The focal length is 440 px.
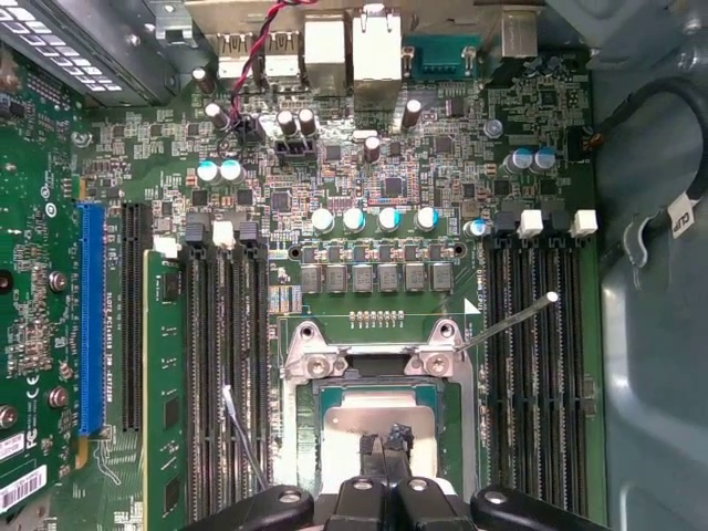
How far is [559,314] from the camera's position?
6.88 inches

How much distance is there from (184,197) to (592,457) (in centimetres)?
19.6

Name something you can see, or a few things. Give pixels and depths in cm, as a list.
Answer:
- white tag (680, 215): 13.4 cm

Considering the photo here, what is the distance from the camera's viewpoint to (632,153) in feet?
0.516

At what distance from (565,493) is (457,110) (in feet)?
0.526

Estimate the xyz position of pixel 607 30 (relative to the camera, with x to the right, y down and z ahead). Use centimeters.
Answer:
(7.4, -7.0, 12.5)

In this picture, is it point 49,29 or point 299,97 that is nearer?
point 49,29

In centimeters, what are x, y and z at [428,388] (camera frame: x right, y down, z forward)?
(2.9, 4.5, 16.9)

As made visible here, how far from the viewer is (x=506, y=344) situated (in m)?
0.175

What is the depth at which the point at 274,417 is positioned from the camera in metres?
0.176

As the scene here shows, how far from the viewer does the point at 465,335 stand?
0.177 m

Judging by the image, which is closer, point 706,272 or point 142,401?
point 706,272

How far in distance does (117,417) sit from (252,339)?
6.5 centimetres

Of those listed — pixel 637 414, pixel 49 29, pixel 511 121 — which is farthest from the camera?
pixel 511 121

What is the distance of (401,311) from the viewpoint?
17.7cm

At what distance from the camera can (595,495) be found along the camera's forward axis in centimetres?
17.2

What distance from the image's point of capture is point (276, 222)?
180 mm

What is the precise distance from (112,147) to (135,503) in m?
0.147
